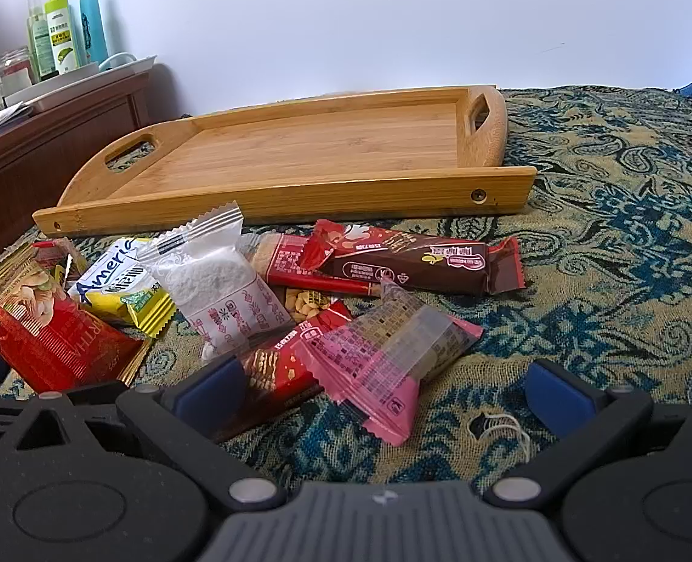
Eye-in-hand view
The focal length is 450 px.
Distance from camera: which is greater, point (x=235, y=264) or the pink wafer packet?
That would be point (x=235, y=264).
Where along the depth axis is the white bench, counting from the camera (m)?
This photo doesn't show any white bench.
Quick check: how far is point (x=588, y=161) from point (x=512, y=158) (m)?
roughly 0.057 metres
